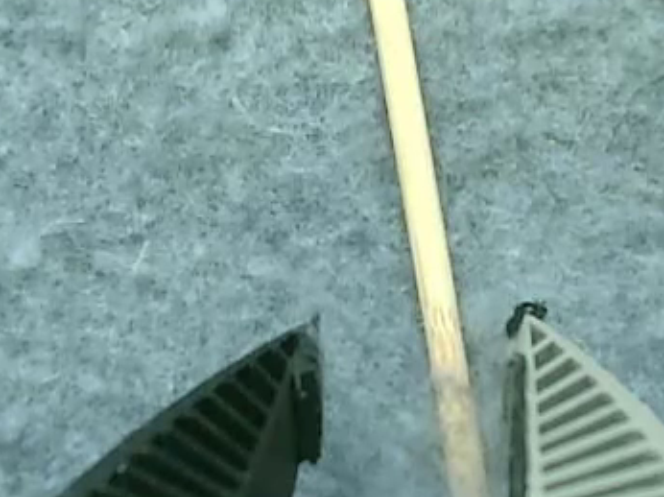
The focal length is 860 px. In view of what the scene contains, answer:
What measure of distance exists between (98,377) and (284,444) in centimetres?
4.5

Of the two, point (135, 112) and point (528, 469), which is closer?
point (528, 469)

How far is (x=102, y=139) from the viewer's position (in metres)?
0.146

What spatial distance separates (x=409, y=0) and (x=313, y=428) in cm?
6.9

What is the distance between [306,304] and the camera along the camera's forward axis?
0.139 metres

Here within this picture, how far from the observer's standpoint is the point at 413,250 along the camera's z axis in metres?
0.136

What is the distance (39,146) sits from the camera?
0.485ft

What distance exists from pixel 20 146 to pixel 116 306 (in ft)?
0.106

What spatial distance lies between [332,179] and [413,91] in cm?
1.9

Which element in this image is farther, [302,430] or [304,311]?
[304,311]

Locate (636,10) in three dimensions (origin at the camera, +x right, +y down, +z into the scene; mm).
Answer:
(47, -37, 133)

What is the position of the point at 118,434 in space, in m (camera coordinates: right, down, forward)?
(-0.035, 0.030, 0.143)

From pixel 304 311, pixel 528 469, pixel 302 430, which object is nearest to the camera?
pixel 528 469

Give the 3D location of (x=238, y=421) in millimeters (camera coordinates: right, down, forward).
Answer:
(-11, 21, 107)

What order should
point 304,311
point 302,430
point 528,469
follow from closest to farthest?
point 528,469, point 302,430, point 304,311

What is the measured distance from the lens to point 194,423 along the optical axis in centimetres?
10.5

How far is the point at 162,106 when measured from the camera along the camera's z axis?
144 millimetres

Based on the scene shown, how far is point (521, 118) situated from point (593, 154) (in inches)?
0.49

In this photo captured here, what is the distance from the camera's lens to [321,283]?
139mm

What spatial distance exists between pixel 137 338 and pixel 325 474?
0.038 meters

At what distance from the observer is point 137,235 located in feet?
0.473

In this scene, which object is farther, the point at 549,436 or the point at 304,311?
the point at 304,311

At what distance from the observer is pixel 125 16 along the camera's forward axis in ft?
0.481
